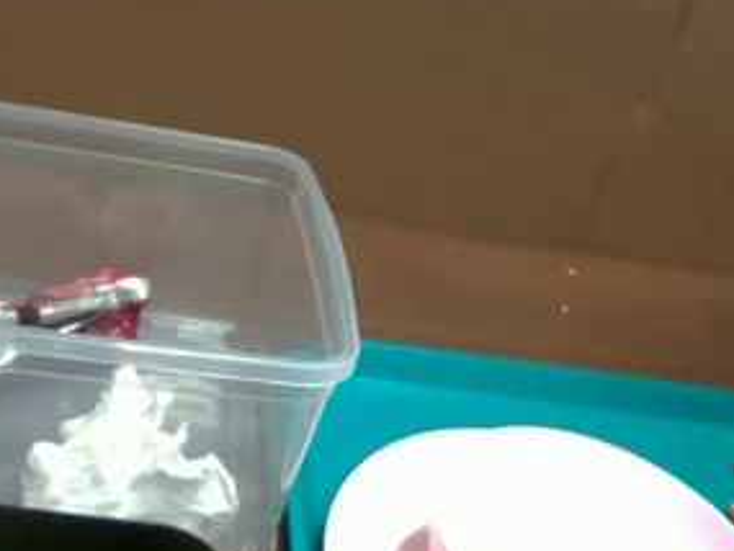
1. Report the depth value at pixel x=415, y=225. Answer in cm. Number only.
65.1
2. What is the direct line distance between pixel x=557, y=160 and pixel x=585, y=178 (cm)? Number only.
2.8
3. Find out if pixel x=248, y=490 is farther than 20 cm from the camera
Yes.
